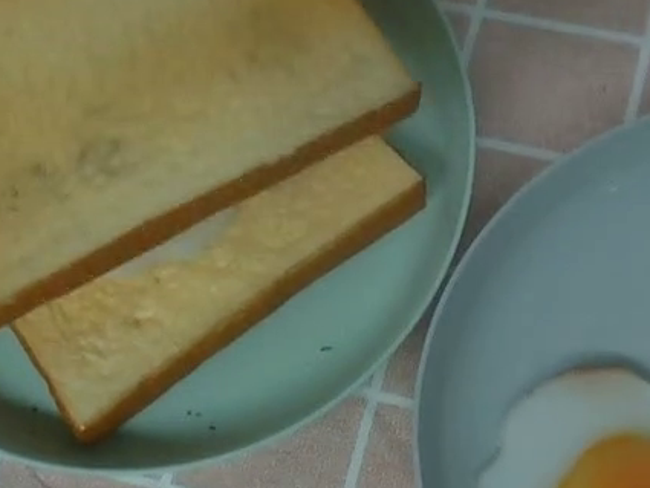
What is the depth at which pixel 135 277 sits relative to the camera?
0.369 m

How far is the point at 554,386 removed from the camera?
368 mm

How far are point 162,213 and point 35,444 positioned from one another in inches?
3.16

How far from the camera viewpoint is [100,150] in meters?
0.324

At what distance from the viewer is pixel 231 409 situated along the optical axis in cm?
37.2

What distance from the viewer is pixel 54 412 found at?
14.73 inches

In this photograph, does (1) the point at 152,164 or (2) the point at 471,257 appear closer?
(1) the point at 152,164

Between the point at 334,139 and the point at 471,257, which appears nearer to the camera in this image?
the point at 334,139

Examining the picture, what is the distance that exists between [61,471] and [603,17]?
0.663 ft

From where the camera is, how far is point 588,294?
0.383m

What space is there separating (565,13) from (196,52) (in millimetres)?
135

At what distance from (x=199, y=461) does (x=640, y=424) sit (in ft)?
0.372

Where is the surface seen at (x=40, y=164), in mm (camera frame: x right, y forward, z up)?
(-67, 324, 19)

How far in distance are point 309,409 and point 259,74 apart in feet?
0.290

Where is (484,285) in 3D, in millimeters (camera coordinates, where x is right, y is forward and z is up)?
(42, 375, -11)

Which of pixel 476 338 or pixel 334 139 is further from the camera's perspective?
pixel 476 338

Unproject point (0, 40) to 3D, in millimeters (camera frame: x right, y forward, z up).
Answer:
(-77, 329, 49)

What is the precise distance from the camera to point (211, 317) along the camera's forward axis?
1.198ft

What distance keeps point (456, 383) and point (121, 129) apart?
0.369 ft

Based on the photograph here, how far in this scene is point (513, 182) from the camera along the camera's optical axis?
0.399 m

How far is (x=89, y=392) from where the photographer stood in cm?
35.8
